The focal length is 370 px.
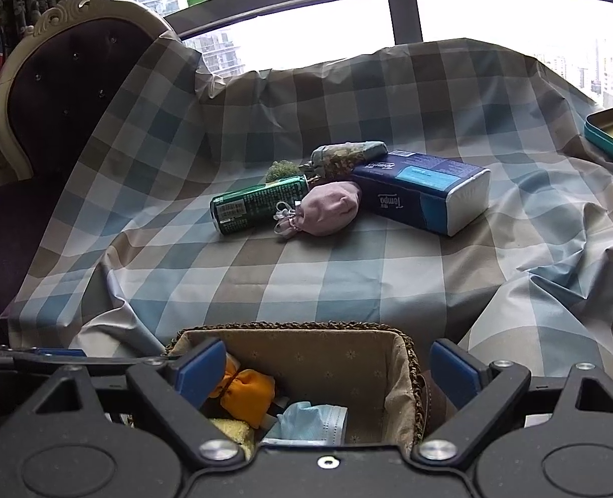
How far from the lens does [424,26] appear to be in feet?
2.50

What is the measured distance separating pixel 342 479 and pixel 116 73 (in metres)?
0.92

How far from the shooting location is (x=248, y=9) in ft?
2.79

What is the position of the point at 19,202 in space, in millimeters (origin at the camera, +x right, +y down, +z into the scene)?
(-617, -99, 625)

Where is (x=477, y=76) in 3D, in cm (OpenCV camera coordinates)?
(34.2, -35.2, 64.9)

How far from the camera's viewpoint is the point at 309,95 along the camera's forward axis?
0.74m

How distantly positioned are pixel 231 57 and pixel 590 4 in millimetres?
1086

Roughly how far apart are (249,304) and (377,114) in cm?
50.1

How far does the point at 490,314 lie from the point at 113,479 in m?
0.31

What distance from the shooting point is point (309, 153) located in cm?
77.6

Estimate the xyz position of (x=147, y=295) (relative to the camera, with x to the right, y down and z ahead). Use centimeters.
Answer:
(-20.7, 5.9, 45.5)

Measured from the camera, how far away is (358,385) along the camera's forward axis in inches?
13.25

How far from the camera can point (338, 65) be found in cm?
71.9

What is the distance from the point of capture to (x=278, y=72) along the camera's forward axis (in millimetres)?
760

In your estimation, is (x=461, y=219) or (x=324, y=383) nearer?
(x=324, y=383)

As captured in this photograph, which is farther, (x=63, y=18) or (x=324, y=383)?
(x=63, y=18)

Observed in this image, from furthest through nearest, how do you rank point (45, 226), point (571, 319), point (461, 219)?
point (45, 226) > point (461, 219) > point (571, 319)

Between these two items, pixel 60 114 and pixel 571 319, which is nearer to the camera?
pixel 571 319

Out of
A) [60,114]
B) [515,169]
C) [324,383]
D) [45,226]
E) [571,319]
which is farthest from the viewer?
[60,114]

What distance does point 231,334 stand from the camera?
0.36 meters

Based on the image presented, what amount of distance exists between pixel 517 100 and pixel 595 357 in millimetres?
601

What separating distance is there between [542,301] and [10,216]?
0.89 m

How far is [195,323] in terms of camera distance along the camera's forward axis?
0.40m
